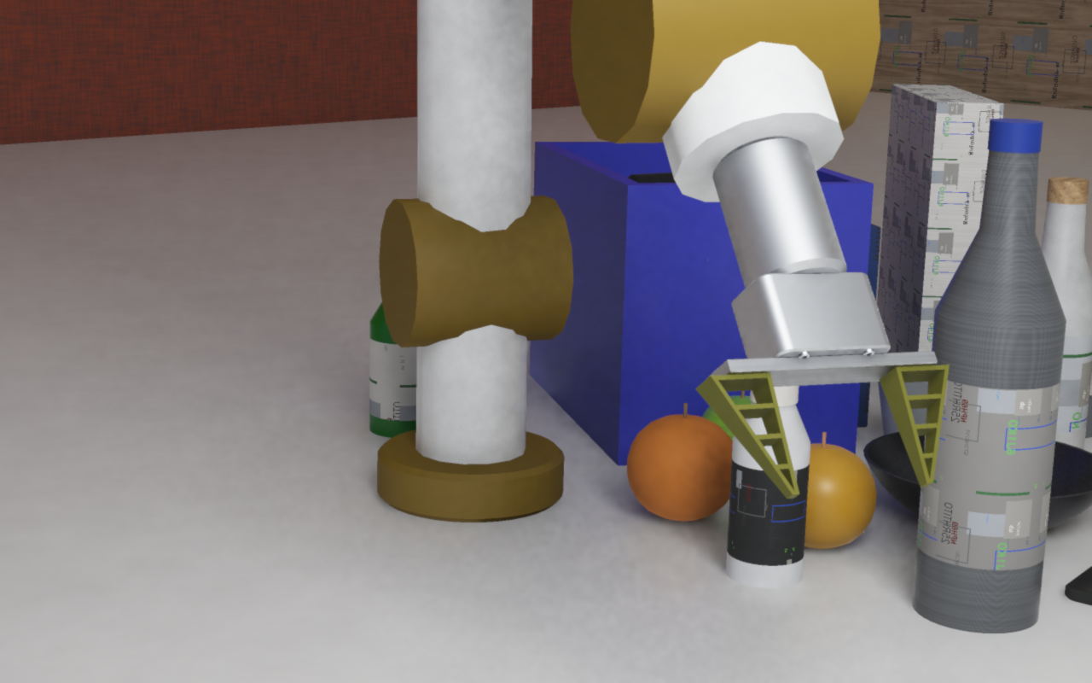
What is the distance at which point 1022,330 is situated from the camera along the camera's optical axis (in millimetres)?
989

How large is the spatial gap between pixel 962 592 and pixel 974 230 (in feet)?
1.628

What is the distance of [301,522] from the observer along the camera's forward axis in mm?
1196

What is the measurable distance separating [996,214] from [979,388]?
0.101m

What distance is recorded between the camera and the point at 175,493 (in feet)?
4.102

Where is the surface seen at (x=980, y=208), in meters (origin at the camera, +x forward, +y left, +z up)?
(1.442, -0.363, 0.111)

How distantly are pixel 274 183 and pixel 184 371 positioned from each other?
4.369ft

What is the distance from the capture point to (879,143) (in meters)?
3.778

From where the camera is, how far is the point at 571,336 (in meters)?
1.476

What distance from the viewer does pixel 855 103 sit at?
0.805 m

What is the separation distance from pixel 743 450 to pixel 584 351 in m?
0.366

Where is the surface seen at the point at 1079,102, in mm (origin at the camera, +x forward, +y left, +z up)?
(4823, -1492, 667)

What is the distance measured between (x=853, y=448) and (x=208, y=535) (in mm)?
530

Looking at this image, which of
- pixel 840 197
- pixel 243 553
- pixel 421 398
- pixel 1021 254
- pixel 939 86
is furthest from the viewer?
pixel 939 86

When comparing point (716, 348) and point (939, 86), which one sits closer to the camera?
point (716, 348)

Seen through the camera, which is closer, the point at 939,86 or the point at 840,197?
the point at 840,197

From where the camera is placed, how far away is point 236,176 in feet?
9.755

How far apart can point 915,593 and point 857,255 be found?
0.371m

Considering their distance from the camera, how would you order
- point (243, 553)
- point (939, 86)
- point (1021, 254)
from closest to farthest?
point (1021, 254) → point (243, 553) → point (939, 86)

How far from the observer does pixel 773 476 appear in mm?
716

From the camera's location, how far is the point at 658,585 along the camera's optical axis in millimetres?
1094

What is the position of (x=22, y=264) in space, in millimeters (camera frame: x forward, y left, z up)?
(2118, 642, 95)
